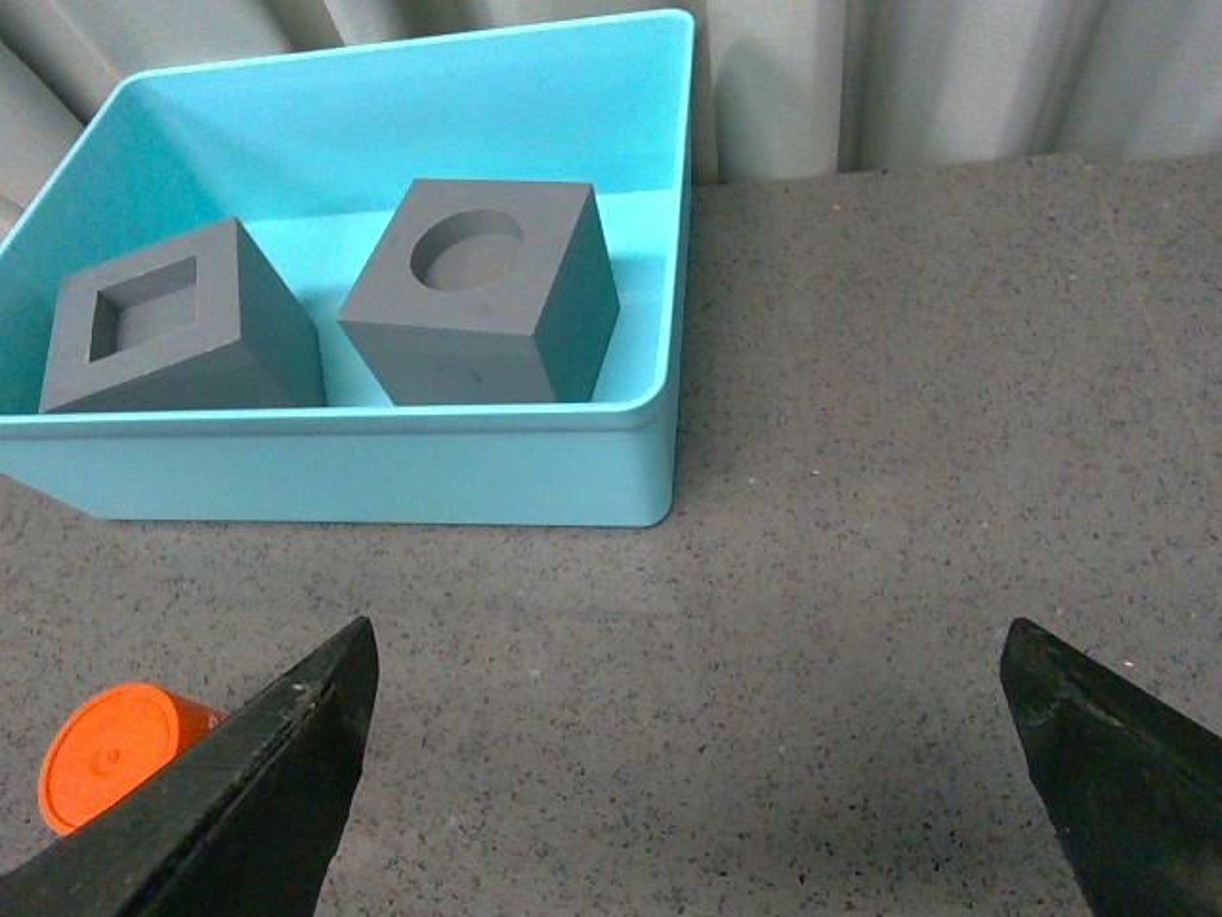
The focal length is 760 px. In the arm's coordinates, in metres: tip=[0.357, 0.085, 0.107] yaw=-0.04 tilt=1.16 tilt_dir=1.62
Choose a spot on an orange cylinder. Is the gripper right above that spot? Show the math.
Orange cylinder: at (115, 749)
Going straight down, the gripper lands at: (748, 869)
Error right in the picture ≈ -0.185 m
Error up in the picture ≈ 0.023 m
Picture right, in the arm's axes = (cos(yaw), sin(yaw)) = (cos(-0.04), sin(-0.04)) = (0.999, -0.040)
Picture up, in the arm's axes = (-sin(yaw), cos(yaw)) = (0.040, 0.999)
Move = error right × picture right + error up × picture up = -0.185 × (0.999, -0.040) + 0.023 × (0.040, 0.999) = (-0.184, 0.030) m
New position = tip + move = (0.357, 0.085) + (-0.184, 0.030) = (0.173, 0.115) m
Distance to move = √((-0.184)² + 0.030²) = 0.186 m
Lined up (within 0.02 m)? 0.186 ≥ 0.02, so no
